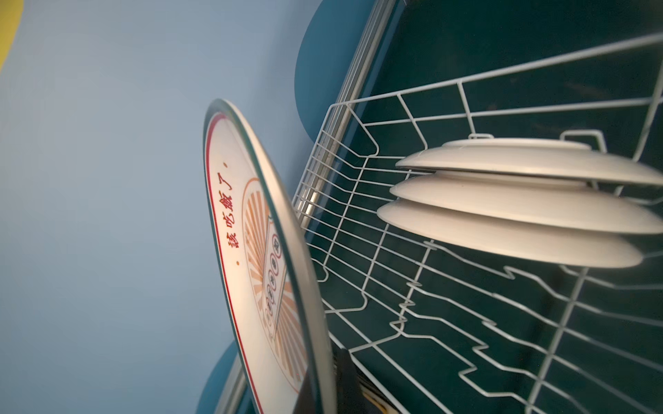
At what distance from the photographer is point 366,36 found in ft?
1.537

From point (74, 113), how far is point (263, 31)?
29.3cm

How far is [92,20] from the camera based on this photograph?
282 mm

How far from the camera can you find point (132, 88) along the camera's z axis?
317 millimetres

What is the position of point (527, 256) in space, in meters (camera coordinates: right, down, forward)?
(0.113, 0.014, 0.130)

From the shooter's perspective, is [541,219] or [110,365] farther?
[110,365]

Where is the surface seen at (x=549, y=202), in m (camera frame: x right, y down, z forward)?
(0.122, -0.014, 0.127)

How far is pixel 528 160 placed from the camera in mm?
117

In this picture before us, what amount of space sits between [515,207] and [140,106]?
442mm

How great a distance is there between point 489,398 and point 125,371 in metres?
0.546

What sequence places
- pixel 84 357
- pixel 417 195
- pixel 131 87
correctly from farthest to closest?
1. pixel 84 357
2. pixel 131 87
3. pixel 417 195

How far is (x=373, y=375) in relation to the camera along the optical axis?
0.350 meters

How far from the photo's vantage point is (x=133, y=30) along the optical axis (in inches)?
11.98

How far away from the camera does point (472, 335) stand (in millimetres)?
279

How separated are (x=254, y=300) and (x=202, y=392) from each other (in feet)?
1.515

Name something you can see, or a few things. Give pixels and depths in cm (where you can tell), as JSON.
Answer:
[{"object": "white wire dish rack", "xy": [394, 286]}, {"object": "round cream plate", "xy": [258, 269], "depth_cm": 16.4}]

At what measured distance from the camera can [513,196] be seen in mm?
129

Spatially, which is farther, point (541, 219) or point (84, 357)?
point (84, 357)
